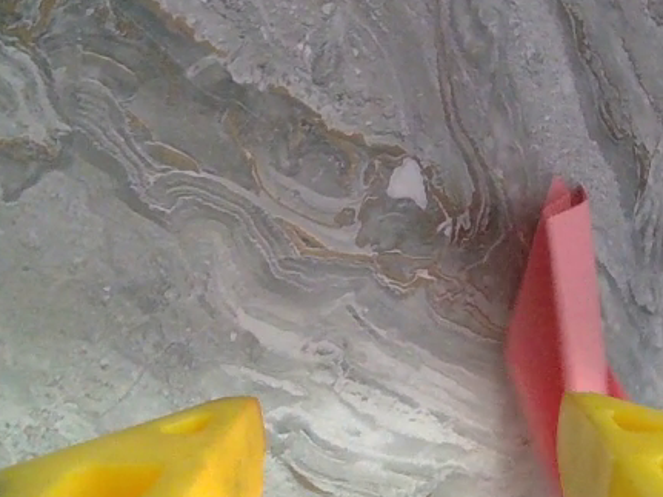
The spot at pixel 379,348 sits 229 millimetres from the camera.
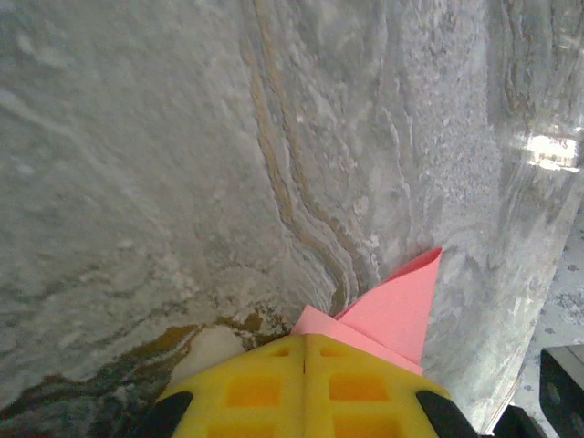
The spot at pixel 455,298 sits 186 millimetres from the camera.
